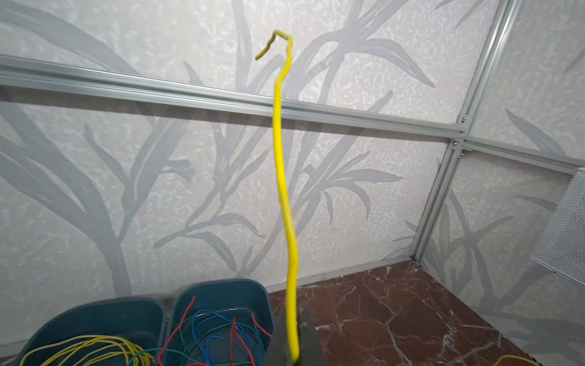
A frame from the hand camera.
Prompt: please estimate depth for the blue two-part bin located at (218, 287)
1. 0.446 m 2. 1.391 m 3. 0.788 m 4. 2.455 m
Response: 1.

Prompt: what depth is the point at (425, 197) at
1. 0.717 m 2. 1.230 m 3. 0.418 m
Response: 1.

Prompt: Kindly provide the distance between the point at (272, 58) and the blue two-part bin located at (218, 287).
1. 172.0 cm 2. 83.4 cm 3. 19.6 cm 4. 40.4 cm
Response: 4.

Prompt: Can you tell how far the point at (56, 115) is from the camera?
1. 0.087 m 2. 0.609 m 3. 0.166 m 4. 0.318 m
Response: 4.

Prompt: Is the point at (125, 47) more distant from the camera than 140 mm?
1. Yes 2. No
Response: 1.

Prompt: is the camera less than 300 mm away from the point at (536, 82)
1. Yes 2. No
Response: 2.

